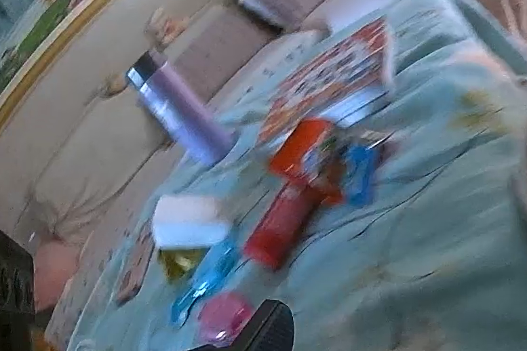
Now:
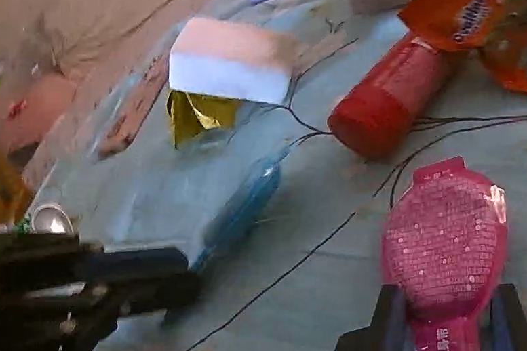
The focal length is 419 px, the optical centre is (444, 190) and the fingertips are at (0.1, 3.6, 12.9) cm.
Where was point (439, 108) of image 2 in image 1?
[308, 227]
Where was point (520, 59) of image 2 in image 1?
[338, 186]
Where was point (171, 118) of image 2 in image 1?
[163, 267]
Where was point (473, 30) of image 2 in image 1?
[311, 175]
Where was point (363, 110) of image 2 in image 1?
[258, 242]
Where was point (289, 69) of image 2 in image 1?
[230, 220]
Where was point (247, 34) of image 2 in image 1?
[199, 202]
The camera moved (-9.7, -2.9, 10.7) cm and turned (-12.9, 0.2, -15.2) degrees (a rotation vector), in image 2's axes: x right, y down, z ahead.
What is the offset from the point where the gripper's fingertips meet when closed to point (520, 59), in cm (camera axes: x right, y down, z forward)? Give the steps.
Same point in image 1: (338, 186)
Lens distortion: small
Corrected for the turn = (338, 186) rotated by (12.9, -0.2, 15.2) degrees = (350, 62)
Shift in x = 350 - 520 = -170 px
Pixels from centre = 350 - 444 = -94 px
Depth = (focal length * move right - pixels from centre * move ahead) / shift = (419 * (-9.7) - (-94) * 10.7) / (-170) = (-4064.3 - (-1005.8)) / (-170) = -3058.5 / (-170) = 18.0 cm
Right of the camera ~ 3.4 cm
Down from the camera ~ -5.8 cm
From the fingertips = (right, down, depth) - fingertips = (3.4, -5.8, 18.0) - (0.1, 3.6, 12.9) = (3.3, -9.4, 5.1) cm
Between the fingers? no
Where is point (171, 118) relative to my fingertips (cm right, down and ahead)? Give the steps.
Same point in image 1: (163, 267)
Lens distortion: too large to triangulate
Depth ~ 23.6 cm
Right of the camera ~ -18.4 cm
Down from the camera ~ -4.9 cm
From the fingertips = (right, down, depth) - fingertips = (-18.4, -4.9, 23.6) - (0.1, 3.6, 12.9) = (-18.5, -8.5, 10.7) cm
Between the fingers? no
